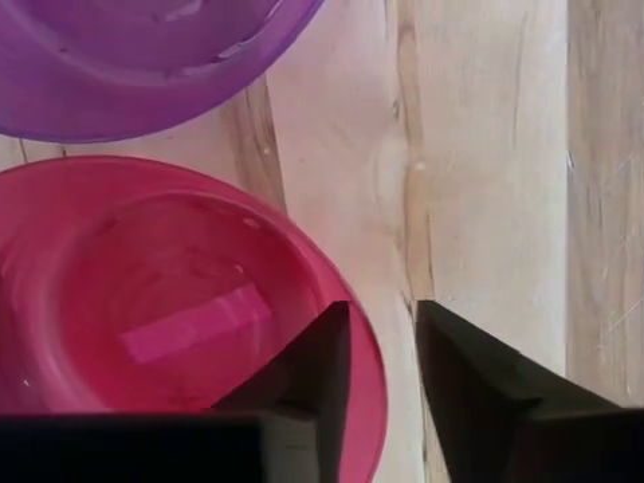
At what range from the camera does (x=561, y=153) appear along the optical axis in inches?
5.35

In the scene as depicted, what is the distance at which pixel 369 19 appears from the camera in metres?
0.13

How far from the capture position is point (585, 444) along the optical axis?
0.138 ft

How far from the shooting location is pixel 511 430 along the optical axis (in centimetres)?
5.7

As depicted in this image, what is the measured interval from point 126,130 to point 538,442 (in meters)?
0.13

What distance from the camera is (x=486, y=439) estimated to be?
0.07m

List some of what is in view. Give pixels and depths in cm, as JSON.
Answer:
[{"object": "purple bowl", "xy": [112, 67], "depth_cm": 12.9}, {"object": "red bowl", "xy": [112, 322], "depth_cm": 13.9}]

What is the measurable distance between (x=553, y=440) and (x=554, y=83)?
0.391ft

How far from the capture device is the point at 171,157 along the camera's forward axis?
0.458 feet

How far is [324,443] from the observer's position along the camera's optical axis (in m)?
0.06

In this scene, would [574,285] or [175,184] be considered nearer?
[175,184]

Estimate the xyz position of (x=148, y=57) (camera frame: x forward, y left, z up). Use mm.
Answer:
(129, 50, 53)

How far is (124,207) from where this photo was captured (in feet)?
0.41

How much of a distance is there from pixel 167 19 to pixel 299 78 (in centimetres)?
4.0

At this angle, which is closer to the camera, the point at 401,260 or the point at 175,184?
the point at 175,184

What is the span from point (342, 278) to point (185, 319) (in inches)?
2.07

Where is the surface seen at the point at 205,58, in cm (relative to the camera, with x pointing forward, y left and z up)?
(12.9, 3.4, 5.4)
